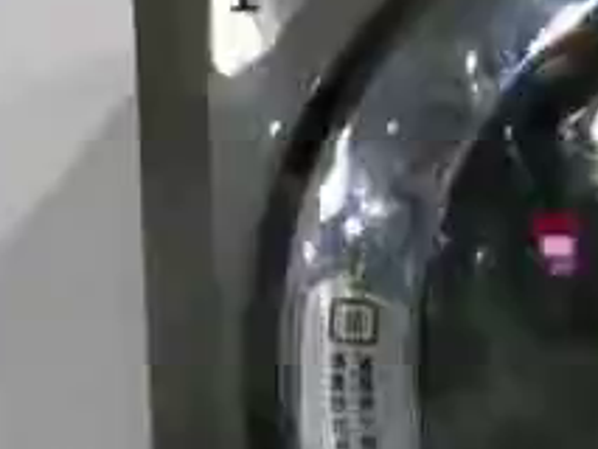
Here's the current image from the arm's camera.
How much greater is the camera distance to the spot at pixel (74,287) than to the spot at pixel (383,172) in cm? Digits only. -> 76
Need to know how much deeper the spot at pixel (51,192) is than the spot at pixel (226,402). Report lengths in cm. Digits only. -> 80
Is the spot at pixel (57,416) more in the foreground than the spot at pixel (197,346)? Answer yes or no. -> no
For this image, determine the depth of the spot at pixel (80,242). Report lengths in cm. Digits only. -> 131
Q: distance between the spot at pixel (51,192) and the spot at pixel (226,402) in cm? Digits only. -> 87
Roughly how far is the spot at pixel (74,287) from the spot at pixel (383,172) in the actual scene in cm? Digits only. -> 85
